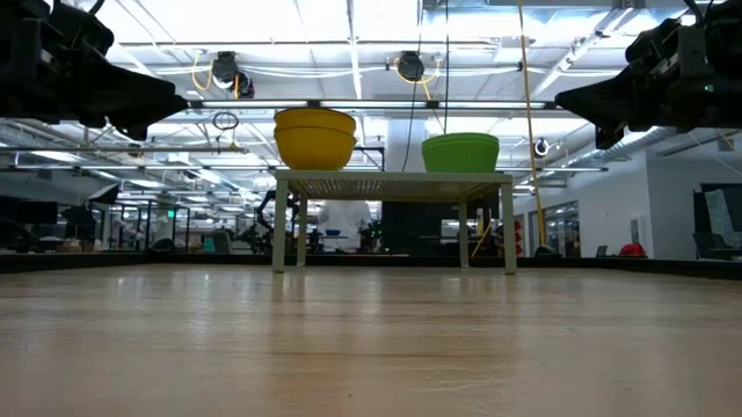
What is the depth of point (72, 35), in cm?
36.5
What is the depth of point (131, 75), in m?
0.360
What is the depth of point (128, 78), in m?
0.360
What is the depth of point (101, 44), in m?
0.405
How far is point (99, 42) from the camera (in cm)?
40.0
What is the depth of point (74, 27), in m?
0.366
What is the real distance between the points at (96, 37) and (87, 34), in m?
0.013
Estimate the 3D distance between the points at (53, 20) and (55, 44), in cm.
2.6
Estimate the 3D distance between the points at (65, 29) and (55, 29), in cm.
6.4
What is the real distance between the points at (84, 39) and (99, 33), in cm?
2.1
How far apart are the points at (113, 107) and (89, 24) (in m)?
0.099
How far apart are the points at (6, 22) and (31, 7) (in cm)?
3.4
